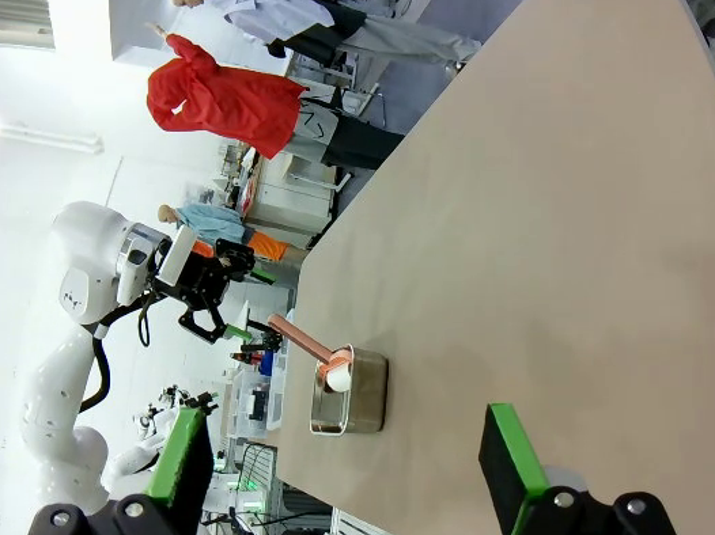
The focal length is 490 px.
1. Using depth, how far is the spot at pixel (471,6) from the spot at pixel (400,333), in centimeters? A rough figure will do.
Best guess: 269 centimeters.
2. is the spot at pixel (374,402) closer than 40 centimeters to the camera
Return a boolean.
false
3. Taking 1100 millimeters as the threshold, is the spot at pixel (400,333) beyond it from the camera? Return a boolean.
false
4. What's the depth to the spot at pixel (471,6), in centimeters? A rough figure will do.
Roughly 266 centimeters from the viewpoint.
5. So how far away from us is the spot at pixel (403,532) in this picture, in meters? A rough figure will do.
The depth is 0.51 meters.
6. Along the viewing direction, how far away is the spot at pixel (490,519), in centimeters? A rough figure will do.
Somewhere near 38 centimeters.
